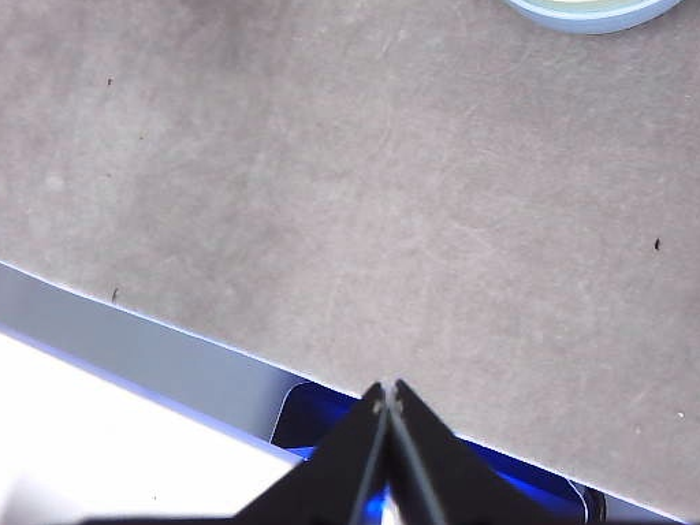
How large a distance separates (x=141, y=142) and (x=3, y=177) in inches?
5.13

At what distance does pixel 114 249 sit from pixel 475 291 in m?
0.260

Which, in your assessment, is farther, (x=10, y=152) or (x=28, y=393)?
(x=10, y=152)

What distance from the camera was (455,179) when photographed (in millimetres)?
360

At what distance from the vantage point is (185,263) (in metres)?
0.425

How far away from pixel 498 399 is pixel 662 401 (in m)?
0.082

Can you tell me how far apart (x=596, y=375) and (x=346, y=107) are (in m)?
0.220

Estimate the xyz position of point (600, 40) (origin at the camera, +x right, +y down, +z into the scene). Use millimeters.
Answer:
(139, -123, 339)

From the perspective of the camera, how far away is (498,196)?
0.349 meters

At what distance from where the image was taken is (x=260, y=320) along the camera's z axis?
39.7cm

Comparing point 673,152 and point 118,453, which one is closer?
point 673,152

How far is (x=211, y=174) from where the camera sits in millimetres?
427

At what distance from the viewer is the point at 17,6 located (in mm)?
524

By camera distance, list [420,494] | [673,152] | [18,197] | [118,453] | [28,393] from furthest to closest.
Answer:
[18,197]
[28,393]
[118,453]
[673,152]
[420,494]

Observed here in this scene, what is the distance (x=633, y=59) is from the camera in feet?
1.084

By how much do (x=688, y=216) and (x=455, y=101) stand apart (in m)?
0.144

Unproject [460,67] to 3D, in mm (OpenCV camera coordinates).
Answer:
(66, -116, 369)

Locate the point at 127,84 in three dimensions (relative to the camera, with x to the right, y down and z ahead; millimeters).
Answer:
(-161, -130, 467)

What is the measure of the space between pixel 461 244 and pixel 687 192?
12.0 cm

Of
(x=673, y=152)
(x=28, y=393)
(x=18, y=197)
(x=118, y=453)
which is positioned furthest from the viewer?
(x=18, y=197)

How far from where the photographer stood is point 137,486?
0.411 m

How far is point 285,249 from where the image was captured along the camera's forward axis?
39.7 centimetres
